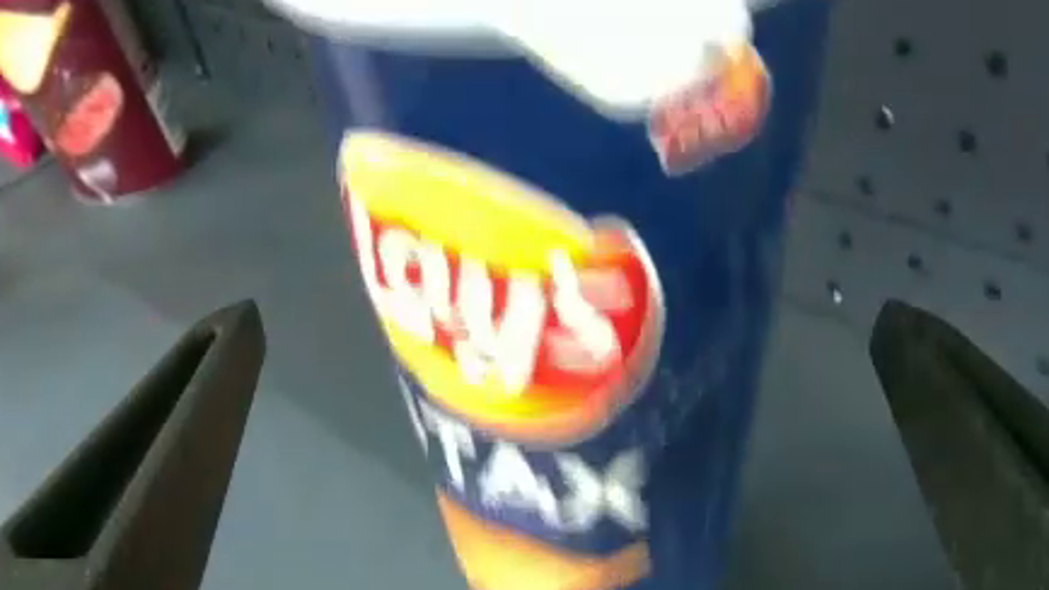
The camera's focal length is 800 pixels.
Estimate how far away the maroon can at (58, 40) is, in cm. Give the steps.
Actual size ≈ 6.1 cm
Opposite edges: (4, 76), (119, 1)
Size in the image = √((119 − 4)² + (76 − 1)²) = 137 px
Distance = focal length × actual size / size in the image = 800 × 6.1 / 137 = 35.6 cm
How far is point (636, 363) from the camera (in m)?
0.107
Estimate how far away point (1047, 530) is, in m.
0.084
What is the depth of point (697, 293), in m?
0.100
